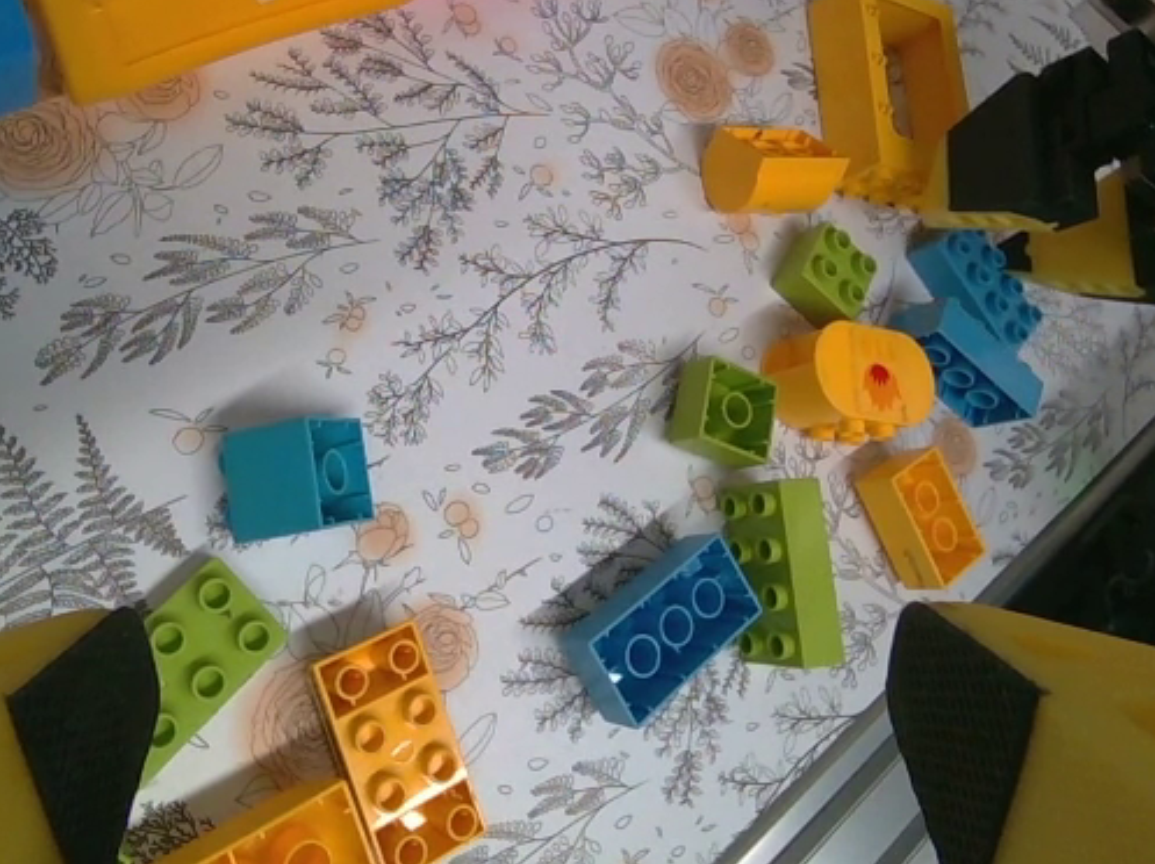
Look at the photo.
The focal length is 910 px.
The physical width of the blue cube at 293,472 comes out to 4 centimeters.
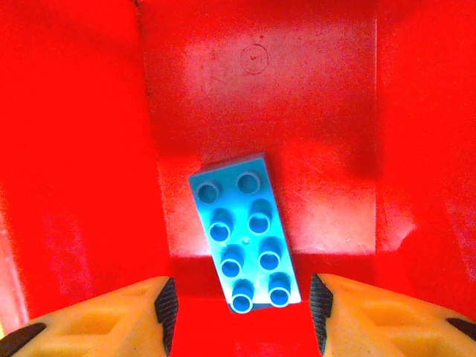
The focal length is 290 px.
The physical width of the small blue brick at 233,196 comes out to 3 centimeters.
